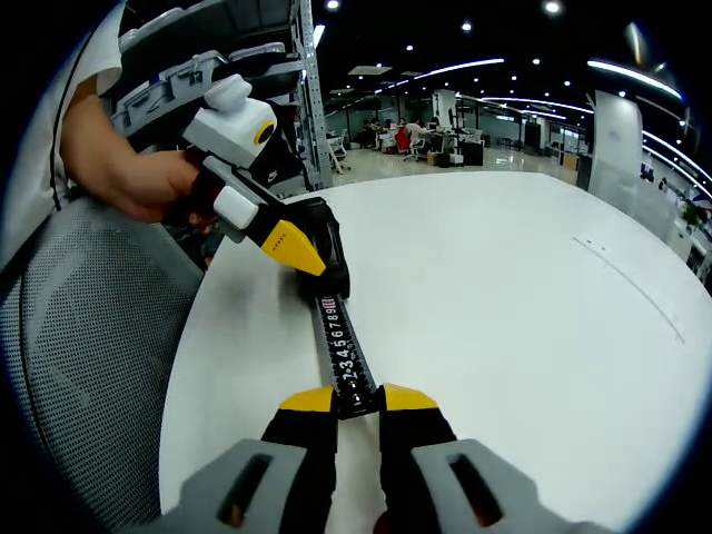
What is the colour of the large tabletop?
White
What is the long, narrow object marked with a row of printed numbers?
A tape measure
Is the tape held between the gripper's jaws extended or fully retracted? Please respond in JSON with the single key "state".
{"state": "extended"}
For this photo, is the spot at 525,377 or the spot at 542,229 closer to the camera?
The spot at 525,377.
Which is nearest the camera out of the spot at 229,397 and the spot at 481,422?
It's the spot at 481,422.
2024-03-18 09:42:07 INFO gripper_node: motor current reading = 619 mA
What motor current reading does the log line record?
The log line records a motor current reading of 619 mA.
